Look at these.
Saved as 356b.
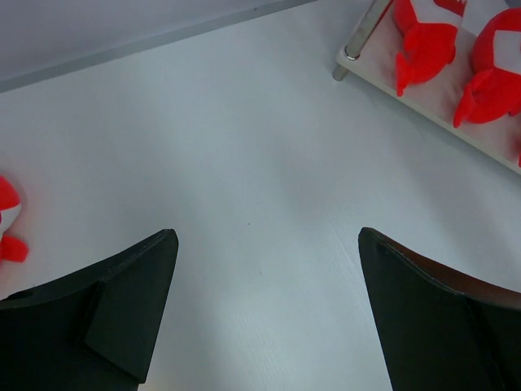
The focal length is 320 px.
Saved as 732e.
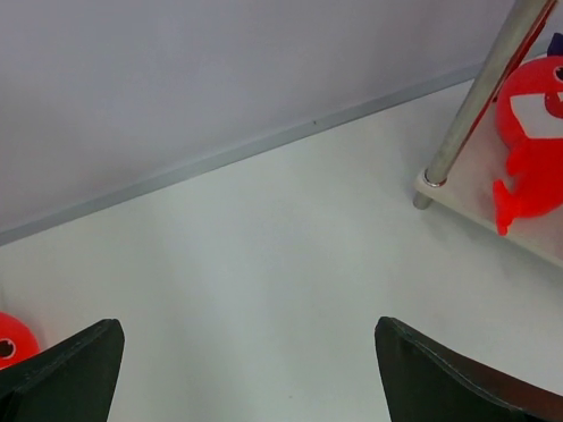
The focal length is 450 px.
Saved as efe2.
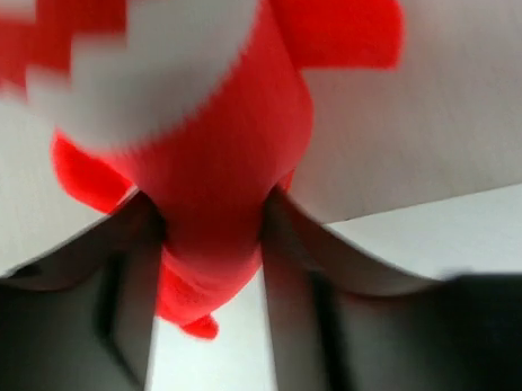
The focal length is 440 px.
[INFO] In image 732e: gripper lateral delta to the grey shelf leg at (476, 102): 222mm to the right
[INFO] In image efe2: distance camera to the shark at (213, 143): 111mm
